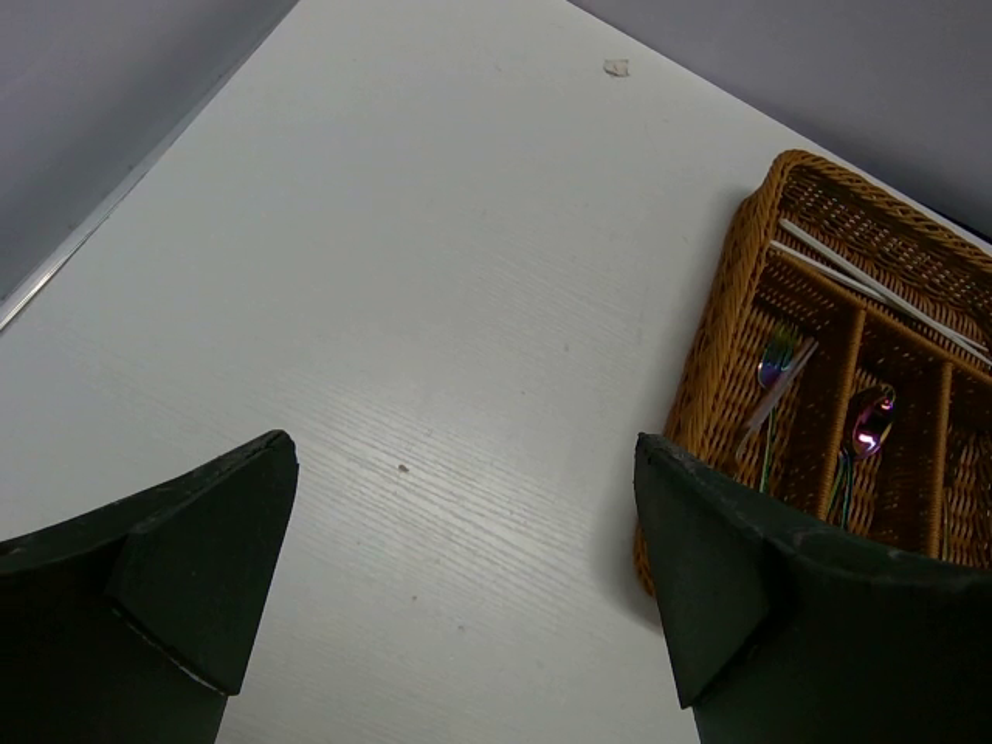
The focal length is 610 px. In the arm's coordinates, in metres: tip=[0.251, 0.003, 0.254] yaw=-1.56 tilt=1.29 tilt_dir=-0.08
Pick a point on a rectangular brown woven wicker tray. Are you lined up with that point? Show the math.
Rectangular brown woven wicker tray: pixel (921, 495)
Where the gripper would land if it went straight down: (359, 556)
Offset right in the image ≈ 0.392 m
Offset up in the image ≈ 0.047 m
Image right, in the arm's axes = (cos(yaw), sin(yaw)) = (cos(-1.56), sin(-1.56)) = (0.011, -1.000)
Image up, in the arm's axes = (-sin(yaw), cos(yaw)) = (1.000, 0.011)
Move = offset right × image right + offset up × image up = 0.392 × (0.011, -1.000) + 0.047 × (1.000, 0.011) = (0.051, -0.391) m
New position = tip + move = (0.251, 0.003) + (0.051, -0.391) = (0.302, -0.388) m
Distance to move = √(0.051² + (-0.391)²) = 0.394 m
Lined up (within 0.02 m)? 0.394 ≥ 0.02, so no
